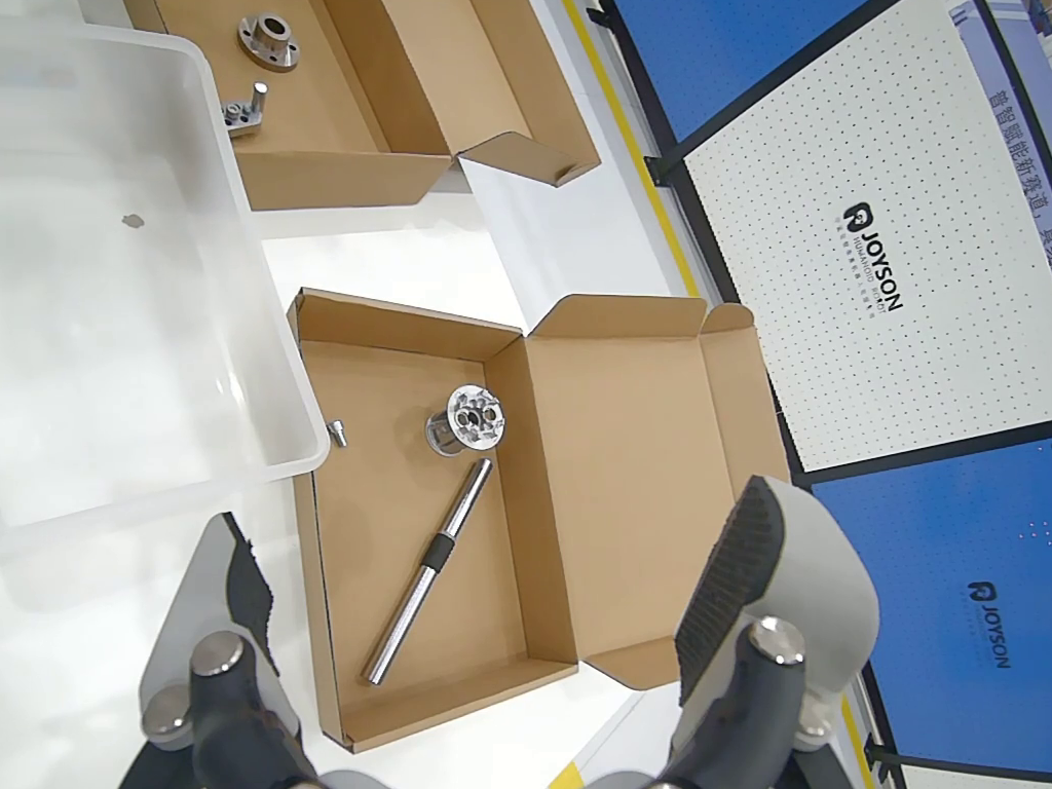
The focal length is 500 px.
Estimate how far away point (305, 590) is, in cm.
36.6
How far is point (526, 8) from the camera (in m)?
0.565
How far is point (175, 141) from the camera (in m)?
0.347
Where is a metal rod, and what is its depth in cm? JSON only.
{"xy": [439, 551], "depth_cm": 42.9}
